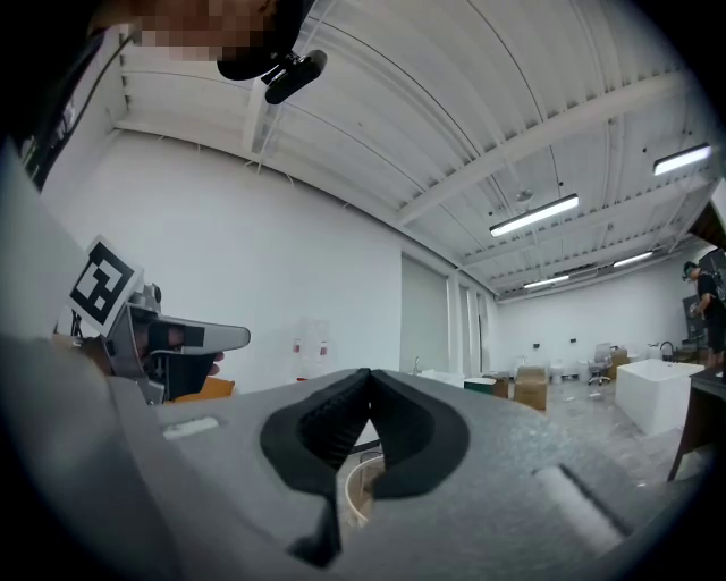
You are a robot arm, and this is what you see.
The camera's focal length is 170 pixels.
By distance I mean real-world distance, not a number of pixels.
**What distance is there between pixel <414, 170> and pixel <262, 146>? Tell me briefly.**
That's roughly 1.6 meters.

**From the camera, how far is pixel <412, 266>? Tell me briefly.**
Estimated at 2.7 meters.

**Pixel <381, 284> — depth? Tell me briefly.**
About 2.0 meters from the camera.

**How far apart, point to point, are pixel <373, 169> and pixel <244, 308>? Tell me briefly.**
It's about 1.8 meters.

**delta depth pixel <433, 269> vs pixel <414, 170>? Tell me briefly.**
1.5 meters, approximately.

